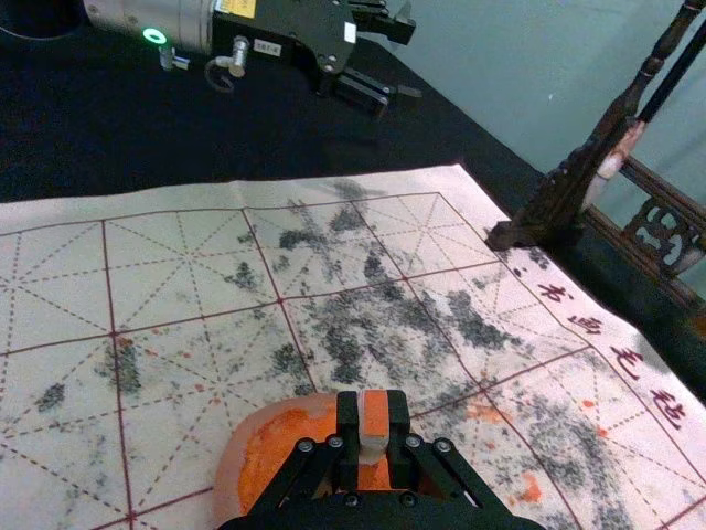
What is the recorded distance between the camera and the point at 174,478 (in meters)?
0.199

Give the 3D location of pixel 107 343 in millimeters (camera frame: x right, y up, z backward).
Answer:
(-135, -44, -240)

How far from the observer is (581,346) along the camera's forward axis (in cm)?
30.7

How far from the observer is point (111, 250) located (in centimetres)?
28.9

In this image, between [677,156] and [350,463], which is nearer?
[350,463]

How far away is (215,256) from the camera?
11.97 inches

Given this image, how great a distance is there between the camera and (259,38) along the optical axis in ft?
0.951

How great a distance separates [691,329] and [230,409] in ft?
0.903

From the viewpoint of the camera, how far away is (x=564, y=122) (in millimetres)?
475

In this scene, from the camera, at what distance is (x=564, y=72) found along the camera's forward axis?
1.532 feet

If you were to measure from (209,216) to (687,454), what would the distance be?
354 mm

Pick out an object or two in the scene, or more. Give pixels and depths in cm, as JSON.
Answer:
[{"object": "block", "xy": [375, 415], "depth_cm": 14.3}]

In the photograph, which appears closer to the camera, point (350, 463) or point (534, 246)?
point (350, 463)

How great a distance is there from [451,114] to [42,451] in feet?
1.817

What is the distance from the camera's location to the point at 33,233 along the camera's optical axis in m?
0.285

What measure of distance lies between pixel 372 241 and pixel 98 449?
0.230 metres

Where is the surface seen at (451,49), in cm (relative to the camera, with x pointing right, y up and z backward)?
(14.4, 30.6, -61.2)

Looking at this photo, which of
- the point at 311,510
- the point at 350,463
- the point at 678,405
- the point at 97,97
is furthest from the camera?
the point at 97,97
